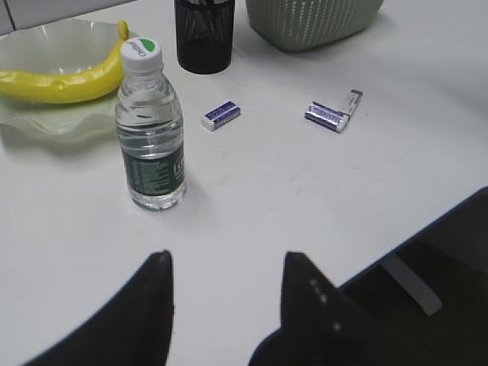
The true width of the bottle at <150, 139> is 0.057 metres.
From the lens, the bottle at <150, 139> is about 0.366 metres away.
